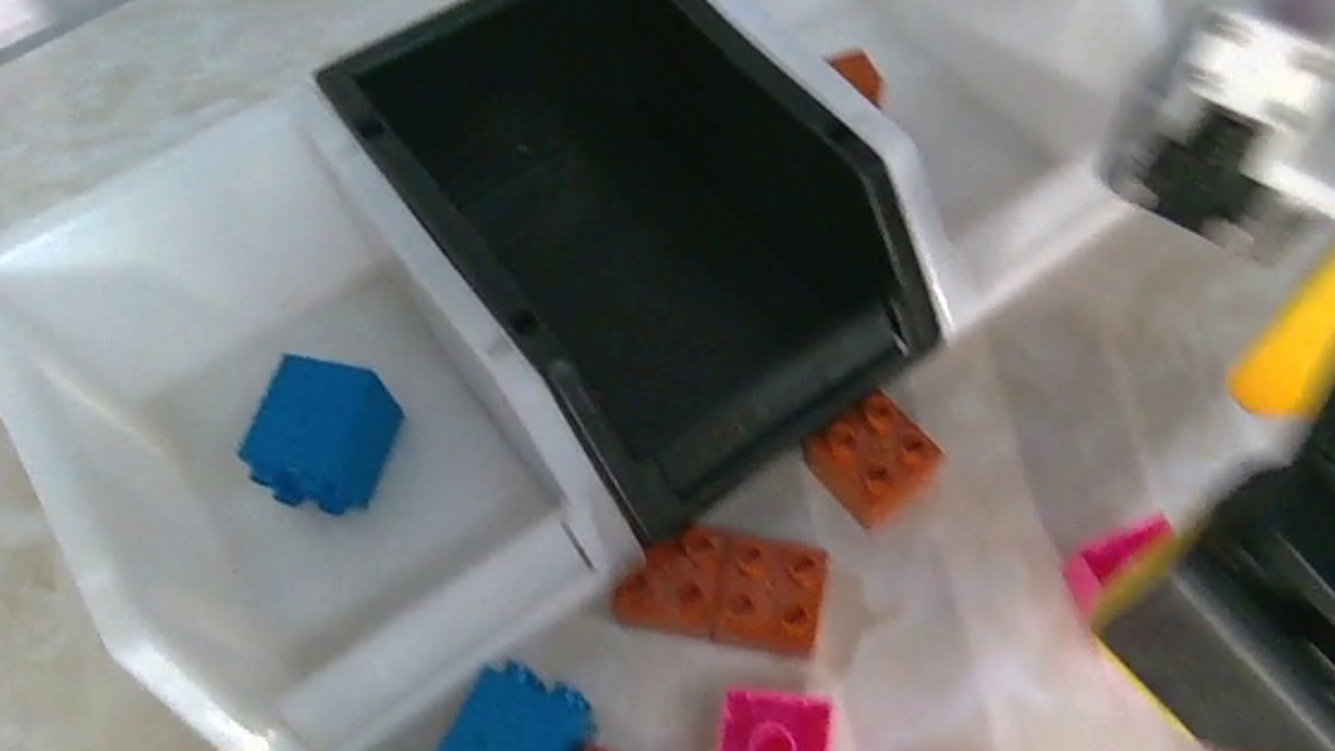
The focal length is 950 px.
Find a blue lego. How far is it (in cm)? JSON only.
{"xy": [319, 434], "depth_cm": 29.4}
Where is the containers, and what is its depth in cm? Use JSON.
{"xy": [891, 247], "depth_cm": 29.2}
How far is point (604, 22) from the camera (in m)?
0.342
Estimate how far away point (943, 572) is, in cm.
31.0
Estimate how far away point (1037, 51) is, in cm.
35.6
